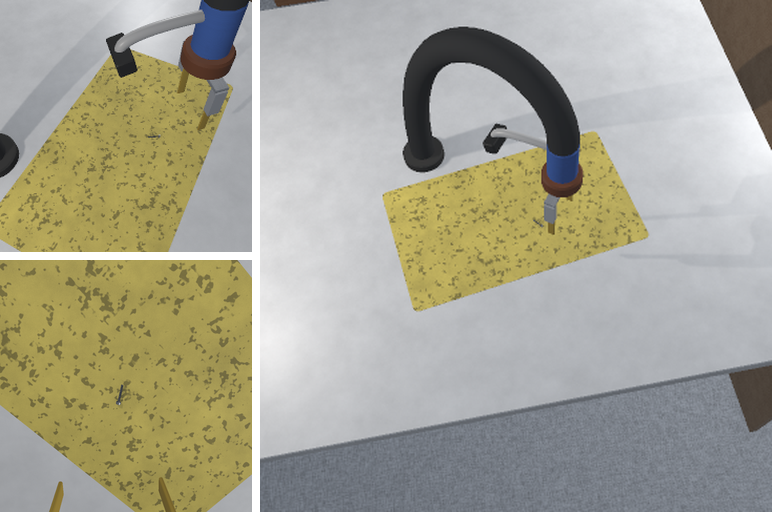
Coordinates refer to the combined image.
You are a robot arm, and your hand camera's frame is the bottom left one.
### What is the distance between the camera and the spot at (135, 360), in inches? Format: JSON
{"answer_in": 9.6}

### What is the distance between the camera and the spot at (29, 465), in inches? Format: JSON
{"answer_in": 10.3}

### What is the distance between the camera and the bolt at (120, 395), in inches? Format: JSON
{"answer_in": 9.8}

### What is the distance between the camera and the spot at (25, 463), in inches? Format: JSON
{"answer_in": 10.3}

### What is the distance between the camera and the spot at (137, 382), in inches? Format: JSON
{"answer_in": 9.8}

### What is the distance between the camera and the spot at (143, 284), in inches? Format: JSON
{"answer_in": 8.9}

